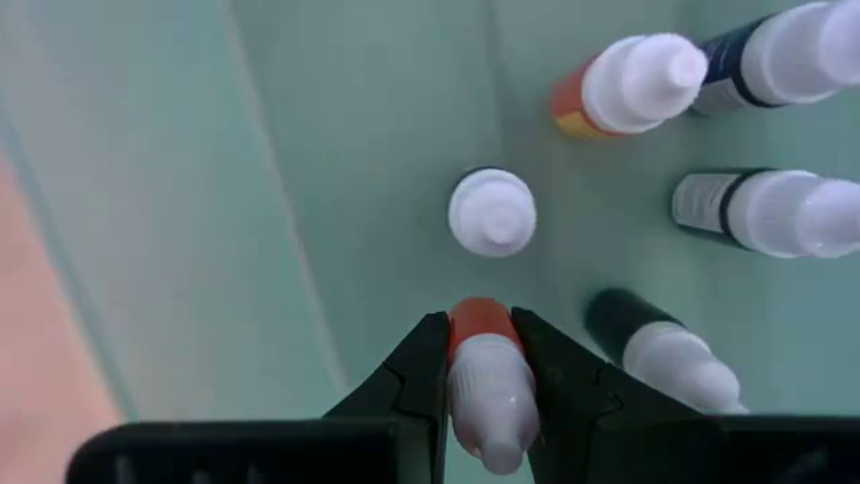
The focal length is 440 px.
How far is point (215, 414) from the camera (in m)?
0.13
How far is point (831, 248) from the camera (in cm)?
7.8
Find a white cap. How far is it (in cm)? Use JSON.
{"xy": [491, 378], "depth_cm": 7.2}
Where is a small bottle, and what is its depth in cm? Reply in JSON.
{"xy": [632, 88], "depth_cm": 7.5}
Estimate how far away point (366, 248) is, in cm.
12.1
